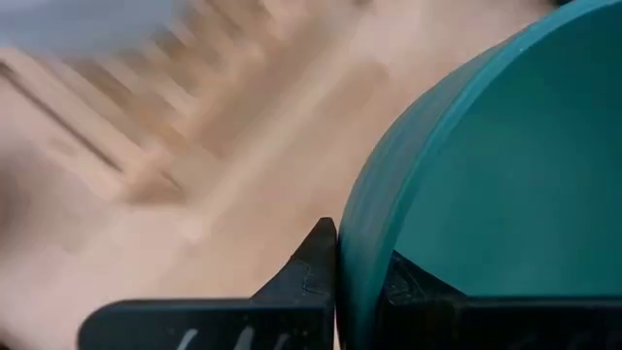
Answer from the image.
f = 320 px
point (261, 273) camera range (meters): 0.397
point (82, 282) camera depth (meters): 0.363
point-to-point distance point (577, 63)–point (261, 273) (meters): 0.366
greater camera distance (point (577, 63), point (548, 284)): point (548, 284)
